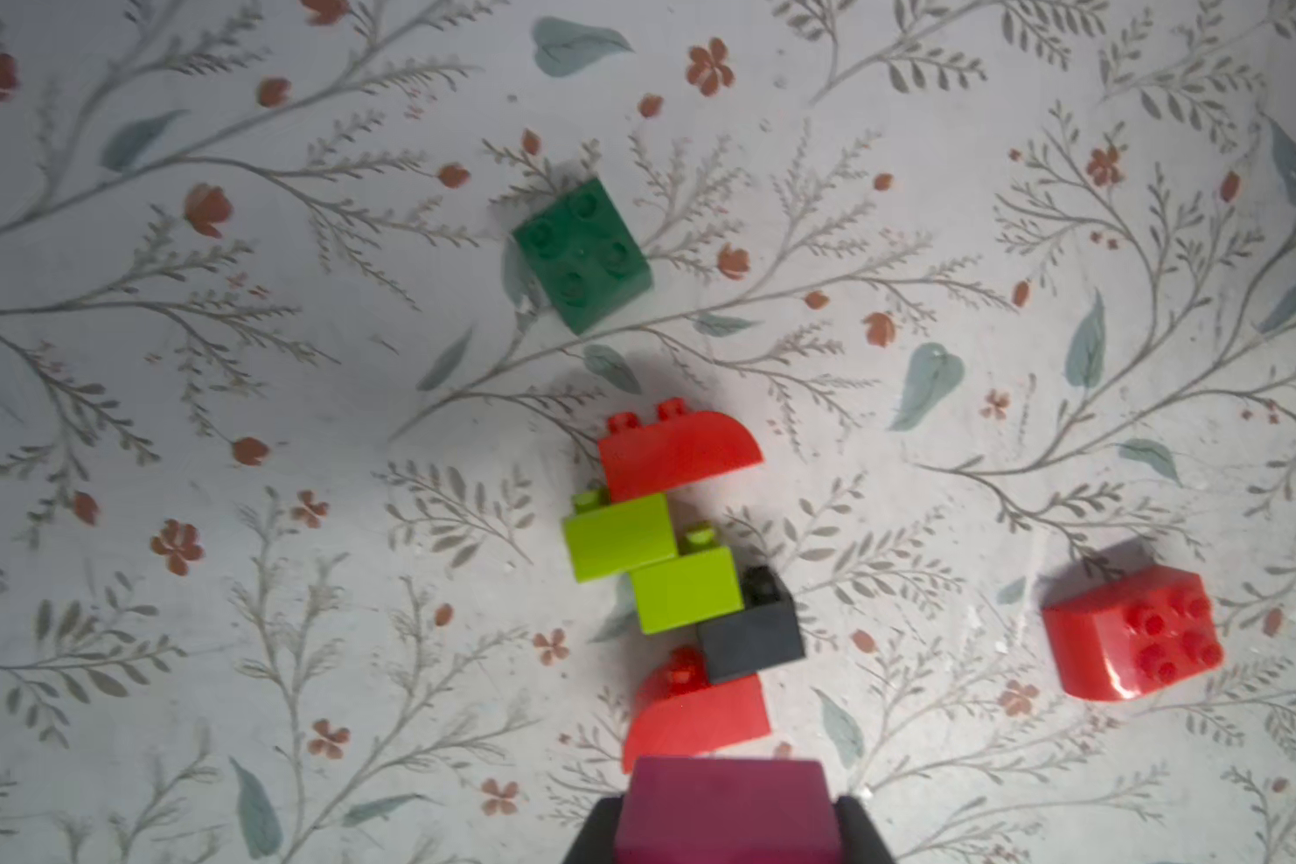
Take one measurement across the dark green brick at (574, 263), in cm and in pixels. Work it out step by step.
Actual size ≈ 3.1 cm
Edge pixels: (540, 285), (628, 230)
Size in the image = √((628 − 540)² + (285 − 230)²) = 104 px
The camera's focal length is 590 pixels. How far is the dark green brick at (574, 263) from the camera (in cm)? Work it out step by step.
Distance from the camera = focal length × actual size / size in the image = 590 × 3.1 / 104 = 17.6 cm
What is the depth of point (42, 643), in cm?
19.6
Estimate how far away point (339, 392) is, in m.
0.20
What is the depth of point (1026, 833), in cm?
22.1
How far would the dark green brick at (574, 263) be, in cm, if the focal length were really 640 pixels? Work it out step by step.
Distance from the camera = focal length × actual size / size in the image = 640 × 3.1 / 104 = 19.1 cm
